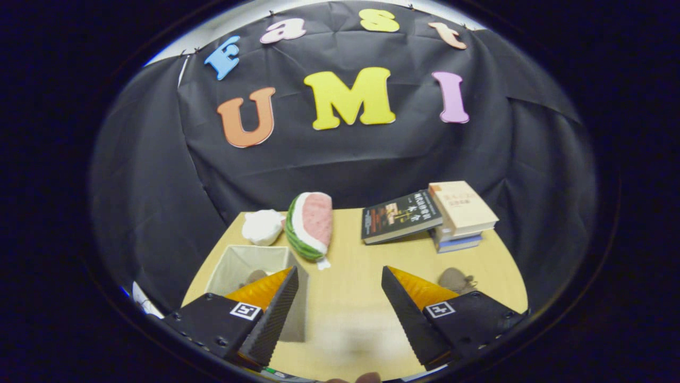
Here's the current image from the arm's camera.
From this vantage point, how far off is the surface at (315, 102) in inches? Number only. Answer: 24.6
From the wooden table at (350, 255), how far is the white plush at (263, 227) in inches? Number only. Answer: 12.6
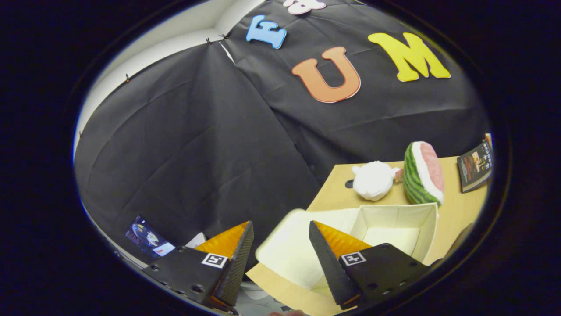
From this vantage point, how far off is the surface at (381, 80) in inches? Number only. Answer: 16.2
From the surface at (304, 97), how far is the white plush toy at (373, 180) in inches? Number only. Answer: 24.3
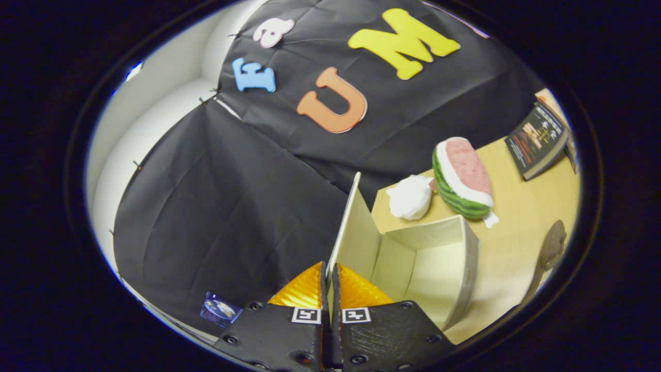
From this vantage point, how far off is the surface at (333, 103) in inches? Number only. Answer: 27.4
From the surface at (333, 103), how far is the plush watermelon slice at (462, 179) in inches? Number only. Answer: 26.0
